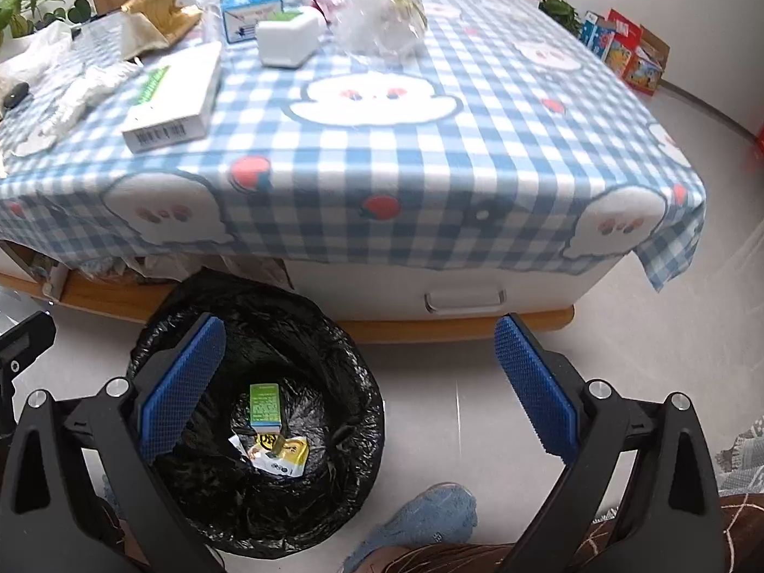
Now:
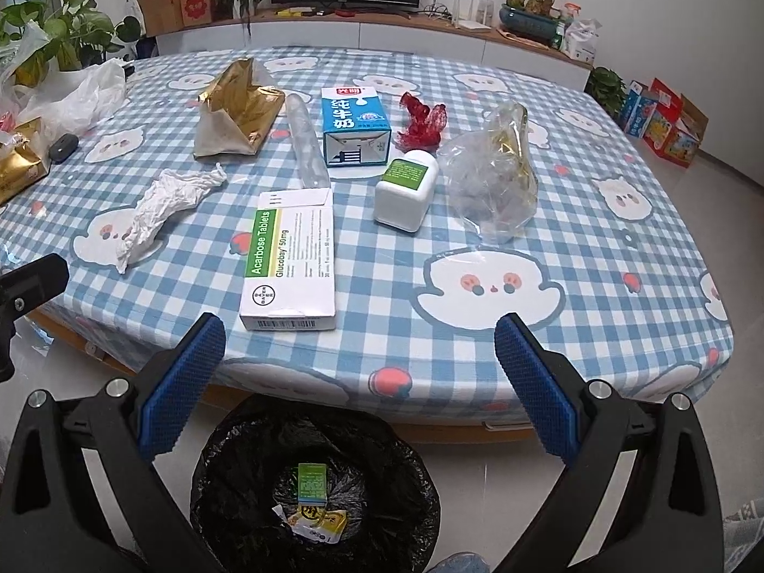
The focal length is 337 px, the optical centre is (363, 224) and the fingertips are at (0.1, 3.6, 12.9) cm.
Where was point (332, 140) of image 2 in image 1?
[231, 17]
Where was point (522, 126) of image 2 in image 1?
out of view
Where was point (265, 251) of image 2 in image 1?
[154, 88]
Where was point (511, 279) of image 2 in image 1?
[395, 91]
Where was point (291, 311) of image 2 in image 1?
[163, 117]
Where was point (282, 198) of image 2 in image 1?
[178, 56]
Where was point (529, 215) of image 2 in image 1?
[416, 42]
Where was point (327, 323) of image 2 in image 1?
[196, 128]
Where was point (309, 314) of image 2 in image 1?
[177, 117]
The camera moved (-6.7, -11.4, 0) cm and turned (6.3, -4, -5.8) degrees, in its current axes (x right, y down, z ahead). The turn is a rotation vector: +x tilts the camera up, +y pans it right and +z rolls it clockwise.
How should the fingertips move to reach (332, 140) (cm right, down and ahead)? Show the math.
Same point in image 1: (231, 17)
Lens distortion: too large to triangulate
Estimated depth ~ 31.0 cm
Right of the camera ~ -2.9 cm
Down from the camera ~ -7.9 cm
From the fingertips = (right, down, depth) - fingertips = (-2.9, -7.9, 31.0) - (0.1, 3.6, 12.9) = (-3.0, -11.5, 18.1) cm
Is that point where the fingertips would close? no
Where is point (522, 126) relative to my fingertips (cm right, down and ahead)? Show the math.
Same point in image 1: out of view, so can't triangulate
Estimated depth ~ 25.8 cm
Right of the camera ~ 13.7 cm
Down from the camera ~ -8.5 cm
From the fingertips = (right, down, depth) - fingertips = (13.7, -8.5, 25.8) - (0.1, 3.6, 12.9) = (13.6, -12.1, 12.9) cm
Is that point where the fingertips would close? no
